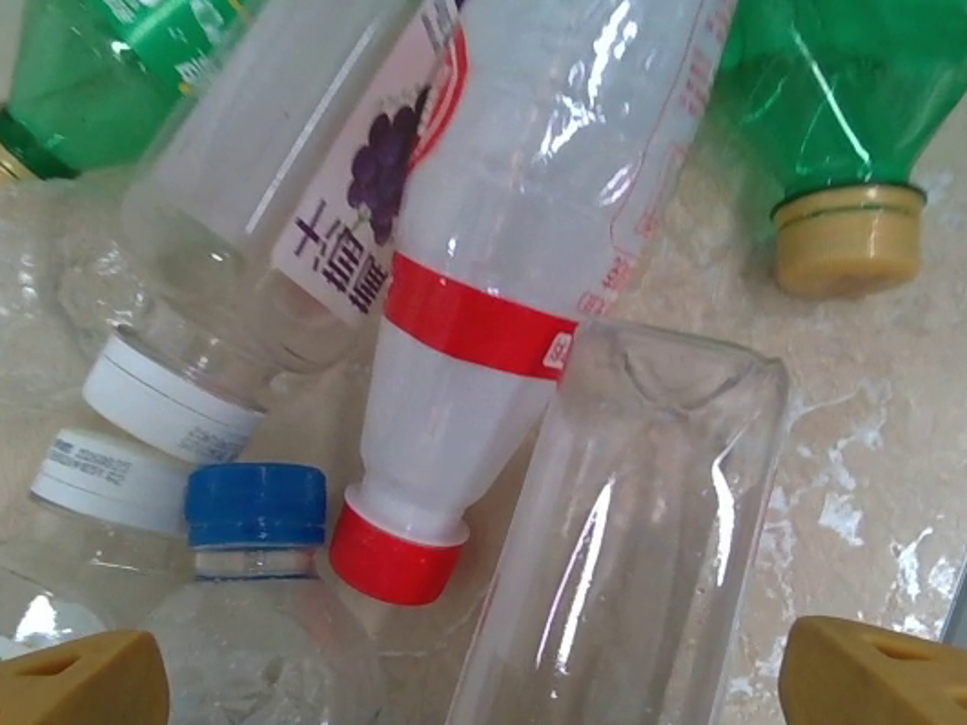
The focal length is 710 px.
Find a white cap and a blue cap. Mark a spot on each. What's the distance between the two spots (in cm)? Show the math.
White cap: at (159, 407), depth ≈ 15.6 cm
Blue cap: at (263, 503), depth ≈ 15.7 cm
Offset in the image plane ≈ 3.1 cm
Depth offset = 15.7 - 15.6 = 0.1 cm
Distance = √(offset in the image plane² + depth offset²) = √(3.1² + 0.1²) = 3.1 cm
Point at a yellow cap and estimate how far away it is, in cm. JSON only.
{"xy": [851, 239], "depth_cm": 15.5}
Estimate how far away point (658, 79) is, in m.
0.14
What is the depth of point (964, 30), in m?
0.16
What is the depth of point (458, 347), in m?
0.14
